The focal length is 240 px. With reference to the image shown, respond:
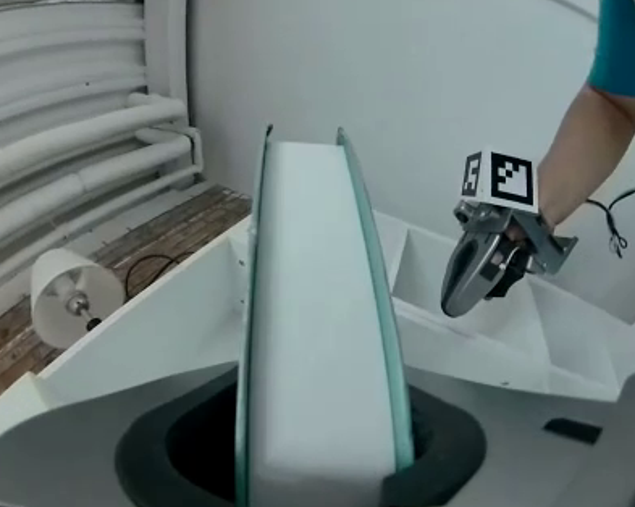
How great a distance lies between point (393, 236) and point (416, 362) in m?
0.31

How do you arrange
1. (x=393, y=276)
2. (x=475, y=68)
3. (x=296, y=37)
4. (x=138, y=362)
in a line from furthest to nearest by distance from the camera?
(x=296, y=37) → (x=475, y=68) → (x=393, y=276) → (x=138, y=362)

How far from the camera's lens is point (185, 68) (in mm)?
889

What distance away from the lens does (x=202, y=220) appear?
3.365 ft

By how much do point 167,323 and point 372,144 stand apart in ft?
2.80

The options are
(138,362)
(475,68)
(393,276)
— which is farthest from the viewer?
(475,68)

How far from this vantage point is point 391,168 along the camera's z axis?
2.862 ft

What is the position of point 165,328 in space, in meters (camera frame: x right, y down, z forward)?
(-0.258, 0.132, 0.365)

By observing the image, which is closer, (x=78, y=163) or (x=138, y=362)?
(x=138, y=362)

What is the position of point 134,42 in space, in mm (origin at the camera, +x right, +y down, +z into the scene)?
(-887, -1052, 769)

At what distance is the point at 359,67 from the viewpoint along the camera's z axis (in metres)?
0.72

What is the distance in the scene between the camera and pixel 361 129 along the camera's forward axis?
2.758ft

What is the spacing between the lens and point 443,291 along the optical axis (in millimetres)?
297

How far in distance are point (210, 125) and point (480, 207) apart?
49.08 inches

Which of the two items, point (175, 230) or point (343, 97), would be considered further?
point (175, 230)

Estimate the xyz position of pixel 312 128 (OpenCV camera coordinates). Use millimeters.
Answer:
(-14, -501, 906)

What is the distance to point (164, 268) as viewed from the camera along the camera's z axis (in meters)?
0.76

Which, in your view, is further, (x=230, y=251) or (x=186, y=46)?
(x=186, y=46)

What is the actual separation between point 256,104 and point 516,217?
3.460ft

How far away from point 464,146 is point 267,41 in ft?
2.79

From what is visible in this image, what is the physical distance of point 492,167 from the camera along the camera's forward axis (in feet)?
0.73

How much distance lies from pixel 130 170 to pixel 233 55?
2.185 feet

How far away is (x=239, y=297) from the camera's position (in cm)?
54.1
